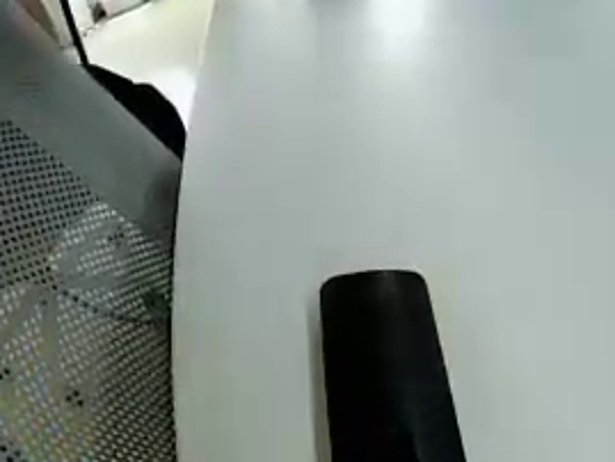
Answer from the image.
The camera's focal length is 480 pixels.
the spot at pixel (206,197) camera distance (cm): 24.1
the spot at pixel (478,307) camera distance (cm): 16.2
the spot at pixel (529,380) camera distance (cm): 13.8
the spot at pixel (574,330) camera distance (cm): 14.7
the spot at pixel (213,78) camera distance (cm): 35.4
